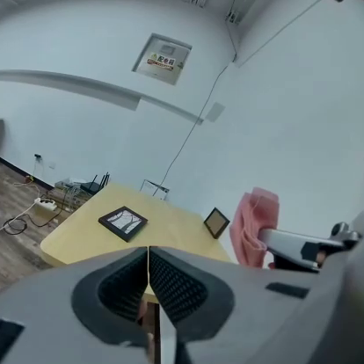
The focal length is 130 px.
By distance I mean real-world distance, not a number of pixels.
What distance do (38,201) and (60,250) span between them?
122.0 cm

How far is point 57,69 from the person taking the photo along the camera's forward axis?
78.0 cm

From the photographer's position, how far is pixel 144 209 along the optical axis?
1.856ft

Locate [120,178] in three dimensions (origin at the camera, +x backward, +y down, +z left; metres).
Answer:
(-1.254, -0.040, 0.630)

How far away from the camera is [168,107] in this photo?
120.6cm

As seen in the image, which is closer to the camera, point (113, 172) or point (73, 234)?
point (73, 234)

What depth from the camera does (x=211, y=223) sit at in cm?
71.1

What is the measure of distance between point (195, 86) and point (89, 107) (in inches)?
45.04

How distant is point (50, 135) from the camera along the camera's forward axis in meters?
1.016

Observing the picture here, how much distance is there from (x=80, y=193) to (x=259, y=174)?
1.365 metres

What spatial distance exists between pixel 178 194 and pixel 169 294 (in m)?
1.317

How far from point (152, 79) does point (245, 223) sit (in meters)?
1.421

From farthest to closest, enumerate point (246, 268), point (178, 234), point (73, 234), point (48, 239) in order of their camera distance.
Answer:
point (178, 234)
point (73, 234)
point (48, 239)
point (246, 268)

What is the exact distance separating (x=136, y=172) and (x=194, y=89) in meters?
1.007

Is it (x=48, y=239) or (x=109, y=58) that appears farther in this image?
(x=109, y=58)

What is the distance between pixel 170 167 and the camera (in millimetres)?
1334

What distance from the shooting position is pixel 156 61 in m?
1.056

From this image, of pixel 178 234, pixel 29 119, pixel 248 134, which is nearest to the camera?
pixel 178 234

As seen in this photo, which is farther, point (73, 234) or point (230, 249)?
point (230, 249)

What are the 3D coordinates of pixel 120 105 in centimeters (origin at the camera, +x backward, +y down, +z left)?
(-116.7, -81.4, 61.2)

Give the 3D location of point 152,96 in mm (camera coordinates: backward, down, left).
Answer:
(-1110, -821, 243)

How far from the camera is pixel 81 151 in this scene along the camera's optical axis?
3.790 ft

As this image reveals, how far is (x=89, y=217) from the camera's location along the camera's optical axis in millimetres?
322
